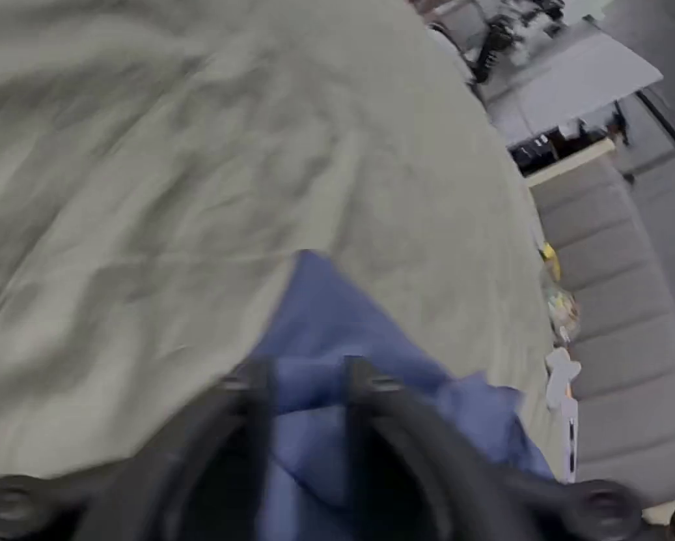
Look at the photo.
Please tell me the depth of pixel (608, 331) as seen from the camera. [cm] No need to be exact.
84
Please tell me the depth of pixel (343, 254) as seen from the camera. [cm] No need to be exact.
19
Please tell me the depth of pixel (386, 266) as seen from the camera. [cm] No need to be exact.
23
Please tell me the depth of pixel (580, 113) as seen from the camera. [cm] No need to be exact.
226
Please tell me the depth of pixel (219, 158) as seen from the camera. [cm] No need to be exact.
14
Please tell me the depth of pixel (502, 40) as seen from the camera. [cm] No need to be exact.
220
